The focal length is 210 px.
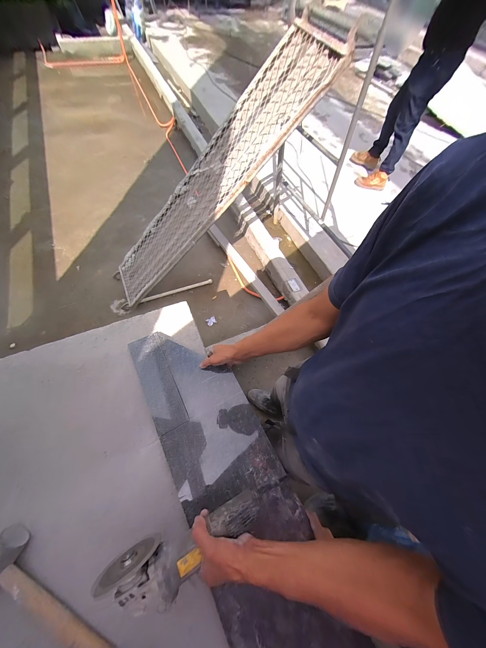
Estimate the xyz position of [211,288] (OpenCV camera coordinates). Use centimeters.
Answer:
(-26.9, -30.0, 175.4)

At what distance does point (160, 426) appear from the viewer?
0.57 meters

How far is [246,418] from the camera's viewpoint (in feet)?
1.95

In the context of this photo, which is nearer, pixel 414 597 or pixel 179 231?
pixel 414 597

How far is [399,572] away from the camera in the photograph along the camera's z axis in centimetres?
25.9

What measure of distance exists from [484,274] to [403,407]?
11.8 centimetres

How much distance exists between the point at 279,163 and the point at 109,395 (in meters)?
2.02

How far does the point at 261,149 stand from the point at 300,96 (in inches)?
9.72

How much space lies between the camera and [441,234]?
166 millimetres

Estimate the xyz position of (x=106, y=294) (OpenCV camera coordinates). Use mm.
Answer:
(-1141, -248, 1716)

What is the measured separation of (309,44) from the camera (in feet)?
2.99

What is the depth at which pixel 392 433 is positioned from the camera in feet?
0.64

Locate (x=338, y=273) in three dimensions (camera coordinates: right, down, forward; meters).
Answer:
(0.154, -0.081, 0.329)

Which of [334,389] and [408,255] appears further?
[334,389]

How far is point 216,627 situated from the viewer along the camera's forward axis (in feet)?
1.55

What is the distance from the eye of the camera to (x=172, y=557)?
1.172ft

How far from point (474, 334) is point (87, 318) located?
2088mm

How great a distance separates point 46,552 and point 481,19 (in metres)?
3.39

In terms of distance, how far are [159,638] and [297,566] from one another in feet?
1.30

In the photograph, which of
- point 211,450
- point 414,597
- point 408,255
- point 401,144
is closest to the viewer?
point 408,255

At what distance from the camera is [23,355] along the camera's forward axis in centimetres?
64.3

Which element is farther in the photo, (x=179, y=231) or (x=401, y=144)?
(x=401, y=144)

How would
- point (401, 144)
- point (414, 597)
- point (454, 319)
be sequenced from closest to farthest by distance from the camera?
point (454, 319), point (414, 597), point (401, 144)
